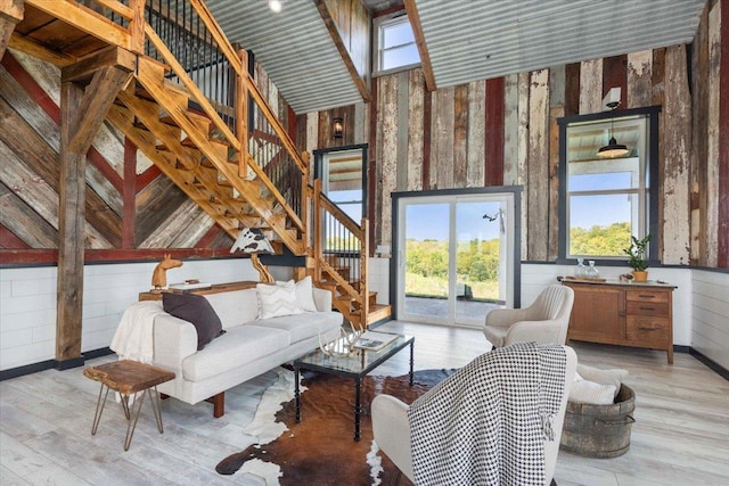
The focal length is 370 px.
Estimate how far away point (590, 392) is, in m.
2.359
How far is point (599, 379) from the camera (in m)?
2.578
